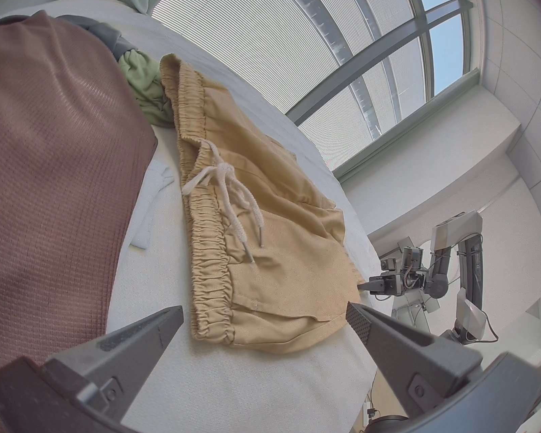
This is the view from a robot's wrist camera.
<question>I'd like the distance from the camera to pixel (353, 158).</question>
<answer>~194.7 centimeters.</answer>
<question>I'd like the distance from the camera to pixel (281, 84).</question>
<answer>~116.4 centimeters.</answer>
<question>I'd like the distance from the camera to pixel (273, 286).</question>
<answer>~16.4 centimeters.</answer>
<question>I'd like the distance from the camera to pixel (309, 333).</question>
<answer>~16.3 centimeters.</answer>
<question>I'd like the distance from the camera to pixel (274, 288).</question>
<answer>~16.3 centimeters.</answer>
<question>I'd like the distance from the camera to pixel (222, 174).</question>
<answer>~15.6 centimeters.</answer>
